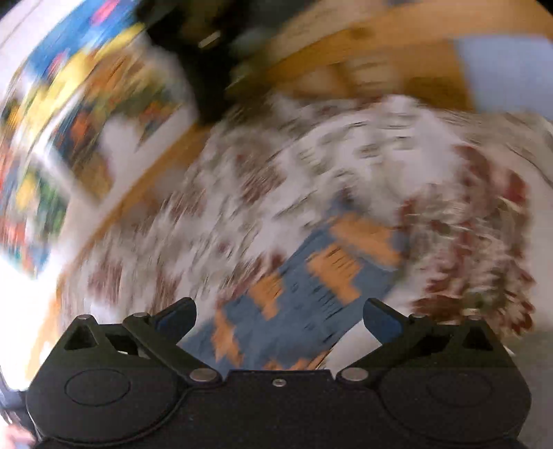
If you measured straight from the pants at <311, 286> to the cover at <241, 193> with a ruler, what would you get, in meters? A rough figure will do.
0.34 m
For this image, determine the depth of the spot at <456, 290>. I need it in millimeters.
160 mm
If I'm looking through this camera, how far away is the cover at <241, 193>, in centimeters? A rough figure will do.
57 cm
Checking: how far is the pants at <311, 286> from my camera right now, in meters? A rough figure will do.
0.29 m
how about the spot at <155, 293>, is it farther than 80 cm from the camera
no
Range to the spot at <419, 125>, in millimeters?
213 mm
